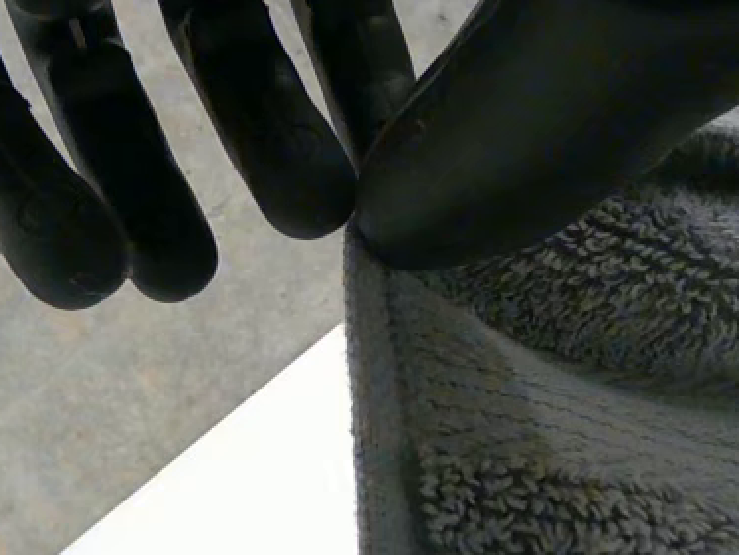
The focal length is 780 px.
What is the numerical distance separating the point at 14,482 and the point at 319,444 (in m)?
0.291

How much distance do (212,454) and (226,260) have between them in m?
0.161

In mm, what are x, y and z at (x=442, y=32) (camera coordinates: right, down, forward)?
(61, -210, 686)

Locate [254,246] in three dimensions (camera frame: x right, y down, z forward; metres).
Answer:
(-0.098, -0.026, 0.653)

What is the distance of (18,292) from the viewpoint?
1.969 feet

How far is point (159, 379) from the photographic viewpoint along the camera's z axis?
63.8 cm

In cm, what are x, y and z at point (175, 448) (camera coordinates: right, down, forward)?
(-16.5, 14.6, 64.4)

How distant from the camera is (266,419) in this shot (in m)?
0.590

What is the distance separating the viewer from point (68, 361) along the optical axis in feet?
2.018

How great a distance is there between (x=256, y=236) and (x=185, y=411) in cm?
16.0

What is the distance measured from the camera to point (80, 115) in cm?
13.6

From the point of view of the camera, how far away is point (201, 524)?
50.2 cm

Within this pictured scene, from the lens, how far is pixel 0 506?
0.608 m

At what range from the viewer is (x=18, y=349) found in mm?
603

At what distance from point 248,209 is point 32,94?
193mm

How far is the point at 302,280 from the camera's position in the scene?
66.6 centimetres

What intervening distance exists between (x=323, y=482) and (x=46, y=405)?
0.289 m
